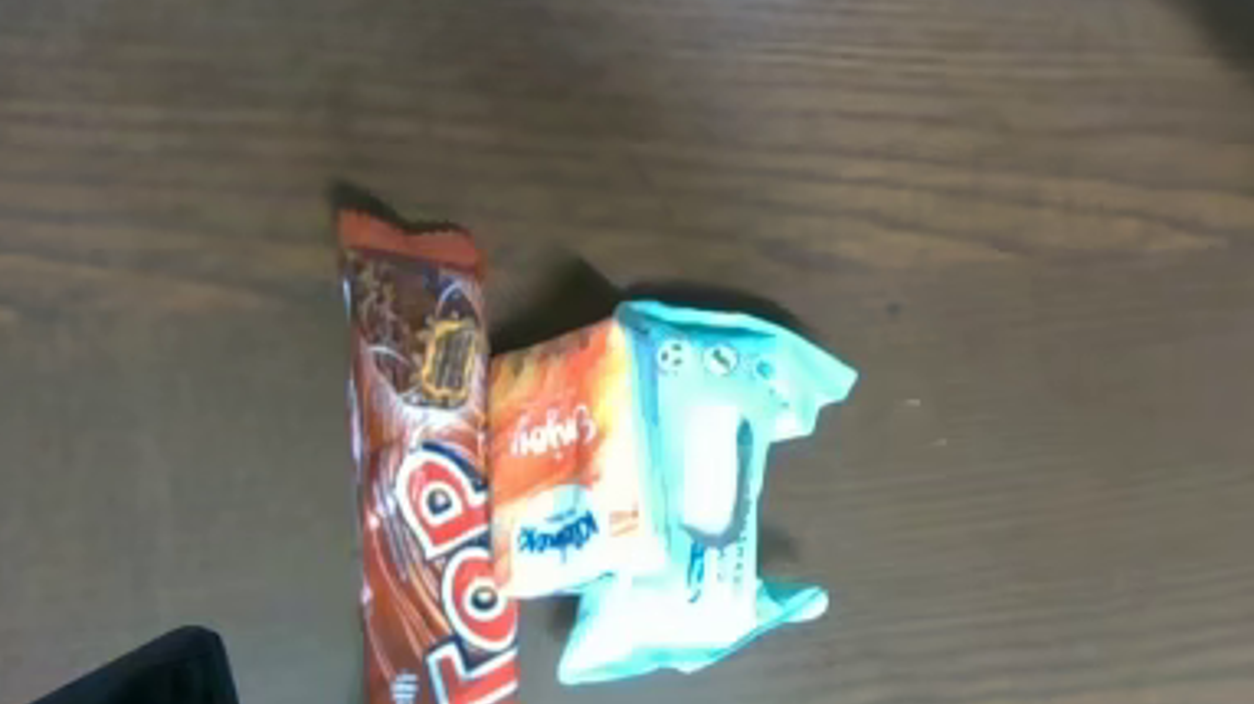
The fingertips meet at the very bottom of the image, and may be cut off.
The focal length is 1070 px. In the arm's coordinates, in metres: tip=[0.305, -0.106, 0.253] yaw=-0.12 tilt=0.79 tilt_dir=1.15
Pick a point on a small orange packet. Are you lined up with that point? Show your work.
Small orange packet: at (574, 528)
Where the gripper would land, going straight down: (509, 651)
Gap right in the image ≈ 0.014 m
Gap up in the image ≈ 0.034 m
Image right, in the arm's axes = (cos(yaw), sin(yaw)) = (cos(-0.12), sin(-0.12)) = (0.993, -0.120)
Image up, in the arm's axes = (-sin(yaw), cos(yaw)) = (0.120, 0.993)
Move = gap right · image right + gap up · image up = 0.014 · (0.993, -0.120) + 0.034 · (0.120, 0.993) = (0.018, 0.032) m
Goal = tip + move = (0.305, -0.106) + (0.018, 0.032) = (0.323, -0.074) m
Length of the move = √(0.018² + 0.032²) = 0.037 m
Lined up (within 0.02 m)? 0.037 ≥ 0.02, so no
